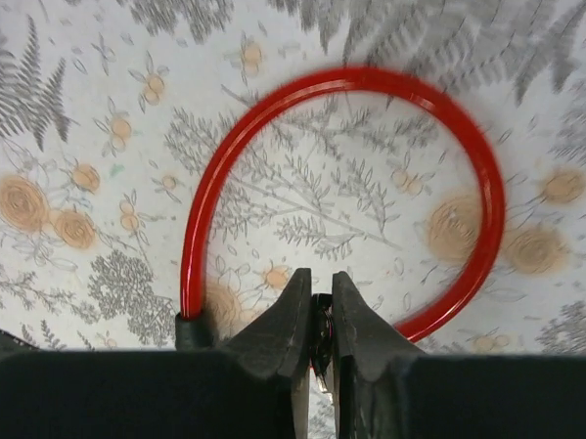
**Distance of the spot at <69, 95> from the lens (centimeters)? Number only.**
26.6

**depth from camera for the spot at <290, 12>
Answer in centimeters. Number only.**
22.1

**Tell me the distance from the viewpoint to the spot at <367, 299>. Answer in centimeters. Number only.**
26.4

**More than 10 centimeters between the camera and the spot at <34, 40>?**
yes

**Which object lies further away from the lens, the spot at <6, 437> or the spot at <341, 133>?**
spot at <341, 133>

